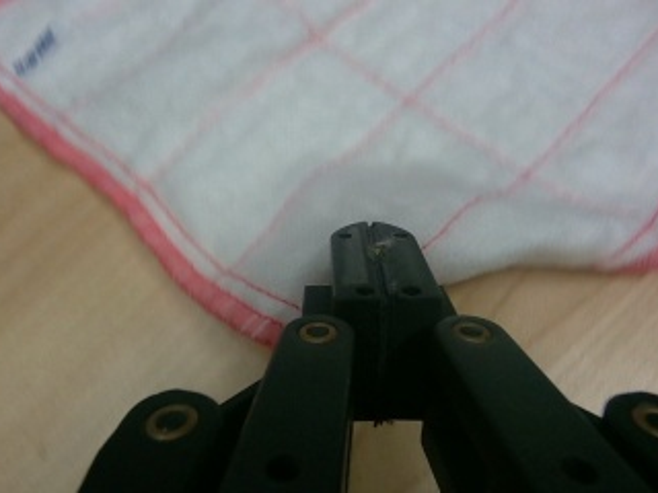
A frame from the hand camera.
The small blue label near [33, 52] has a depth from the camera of 0.18 meters.
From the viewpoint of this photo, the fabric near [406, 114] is 0.15 meters away.
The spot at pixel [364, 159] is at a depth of 0.14 meters.
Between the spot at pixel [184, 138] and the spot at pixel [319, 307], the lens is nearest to the spot at pixel [319, 307].
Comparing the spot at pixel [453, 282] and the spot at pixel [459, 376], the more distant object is the spot at pixel [453, 282].
